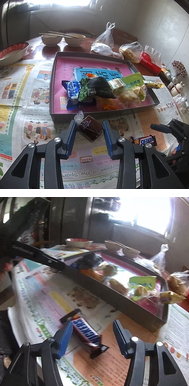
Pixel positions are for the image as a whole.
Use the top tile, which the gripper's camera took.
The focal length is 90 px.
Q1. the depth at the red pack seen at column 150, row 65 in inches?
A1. 19

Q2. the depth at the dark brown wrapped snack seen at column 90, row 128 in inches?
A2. 4

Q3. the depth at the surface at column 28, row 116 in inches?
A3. 6

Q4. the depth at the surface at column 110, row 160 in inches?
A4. 5

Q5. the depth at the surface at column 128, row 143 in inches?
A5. 3

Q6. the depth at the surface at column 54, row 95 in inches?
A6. 7

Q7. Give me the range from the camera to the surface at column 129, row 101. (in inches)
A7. 8

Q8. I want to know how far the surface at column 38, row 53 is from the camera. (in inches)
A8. 12

